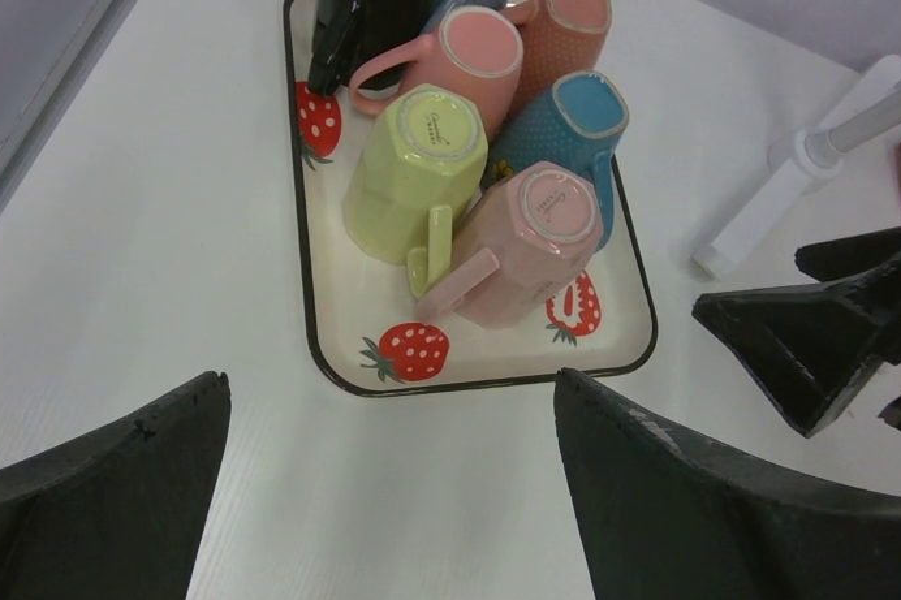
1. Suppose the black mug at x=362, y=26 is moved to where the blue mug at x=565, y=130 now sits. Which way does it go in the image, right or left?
Right.
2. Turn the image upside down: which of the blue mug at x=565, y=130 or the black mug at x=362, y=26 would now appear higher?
The blue mug.
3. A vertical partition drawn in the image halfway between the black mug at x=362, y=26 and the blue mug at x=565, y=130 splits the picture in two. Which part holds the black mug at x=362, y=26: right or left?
Left.
